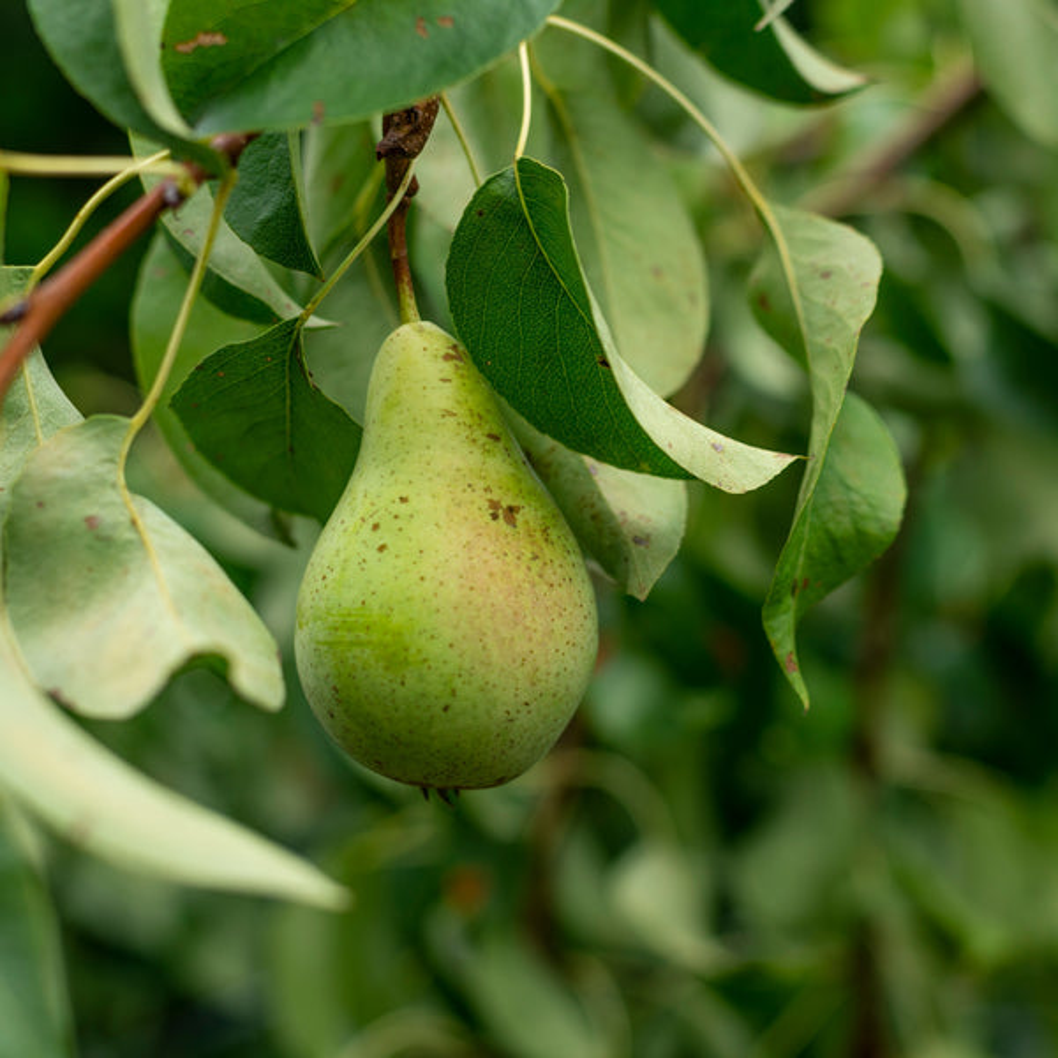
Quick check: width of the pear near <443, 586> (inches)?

2.0 in.

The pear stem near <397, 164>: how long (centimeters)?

4.0 cm.

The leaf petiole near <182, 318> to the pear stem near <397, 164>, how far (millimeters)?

55 mm.

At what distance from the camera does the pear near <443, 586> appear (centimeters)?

35.0 cm.

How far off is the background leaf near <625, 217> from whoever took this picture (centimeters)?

45.9 cm.

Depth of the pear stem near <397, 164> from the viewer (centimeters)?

37.7 cm.

